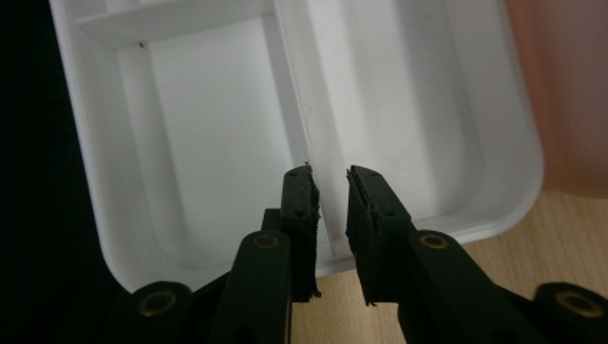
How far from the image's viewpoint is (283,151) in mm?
136

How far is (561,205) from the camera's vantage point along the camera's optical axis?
0.446ft

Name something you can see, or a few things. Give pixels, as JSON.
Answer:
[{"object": "tray", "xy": [516, 208]}]

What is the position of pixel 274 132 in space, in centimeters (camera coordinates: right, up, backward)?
(-1.3, 1.7, -13.9)

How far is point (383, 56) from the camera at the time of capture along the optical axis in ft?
0.455

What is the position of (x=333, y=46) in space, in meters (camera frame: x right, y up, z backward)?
(0.013, 0.056, -0.139)

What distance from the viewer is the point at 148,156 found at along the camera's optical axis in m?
0.141

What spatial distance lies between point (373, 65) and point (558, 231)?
0.109 m

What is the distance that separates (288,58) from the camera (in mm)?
134

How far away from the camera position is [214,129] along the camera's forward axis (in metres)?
0.140

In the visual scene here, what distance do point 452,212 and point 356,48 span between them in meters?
0.084

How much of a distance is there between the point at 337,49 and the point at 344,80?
0.57 inches

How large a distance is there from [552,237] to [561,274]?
0.054ft

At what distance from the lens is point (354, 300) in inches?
5.30

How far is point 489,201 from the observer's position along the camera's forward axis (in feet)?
0.422
